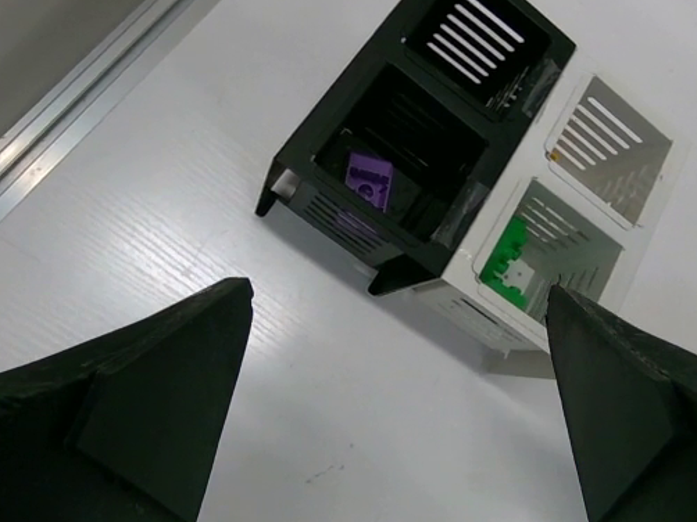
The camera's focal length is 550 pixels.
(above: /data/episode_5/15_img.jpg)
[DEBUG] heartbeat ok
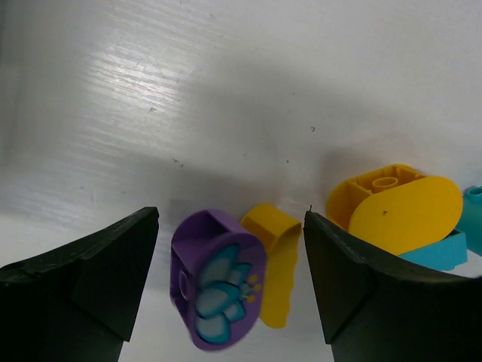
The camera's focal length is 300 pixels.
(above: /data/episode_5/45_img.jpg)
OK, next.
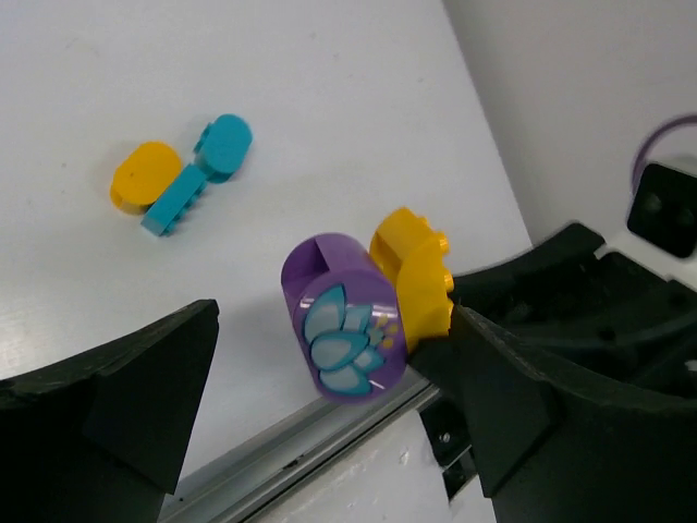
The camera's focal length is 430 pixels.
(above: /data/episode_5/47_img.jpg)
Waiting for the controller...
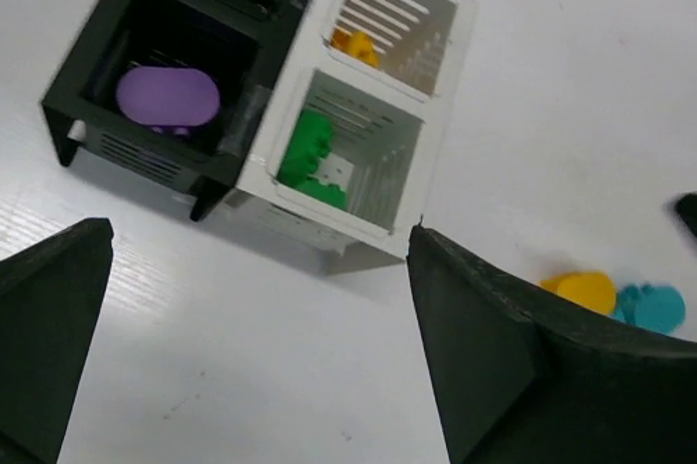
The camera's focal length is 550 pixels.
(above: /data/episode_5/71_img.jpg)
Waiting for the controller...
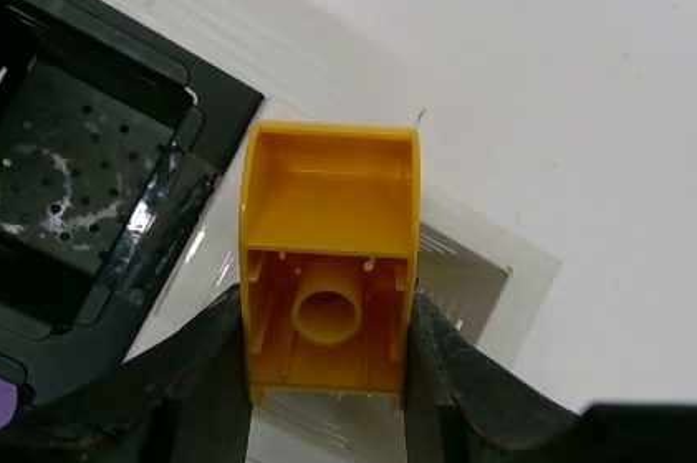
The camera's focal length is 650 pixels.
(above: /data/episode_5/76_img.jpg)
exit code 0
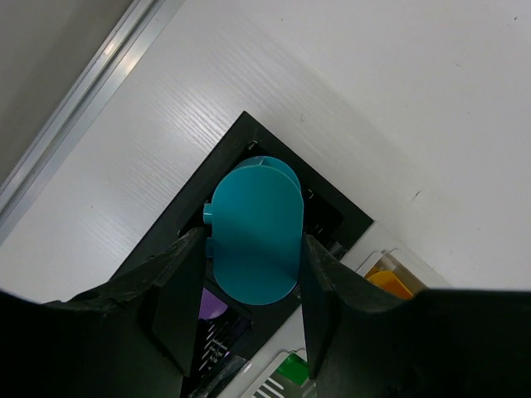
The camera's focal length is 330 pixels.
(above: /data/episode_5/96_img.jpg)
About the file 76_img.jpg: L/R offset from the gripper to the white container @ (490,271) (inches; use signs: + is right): 2.0
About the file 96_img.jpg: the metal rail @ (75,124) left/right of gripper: left
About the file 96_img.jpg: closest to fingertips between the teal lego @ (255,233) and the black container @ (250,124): teal lego
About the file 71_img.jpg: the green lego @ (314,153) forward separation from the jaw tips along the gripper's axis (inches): 6.1
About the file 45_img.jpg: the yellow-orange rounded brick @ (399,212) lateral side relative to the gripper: right
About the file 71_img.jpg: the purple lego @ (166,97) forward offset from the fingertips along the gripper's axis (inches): 6.6
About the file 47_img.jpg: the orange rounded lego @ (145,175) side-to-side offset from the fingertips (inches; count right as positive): -6.5
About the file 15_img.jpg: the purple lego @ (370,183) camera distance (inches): 15.2
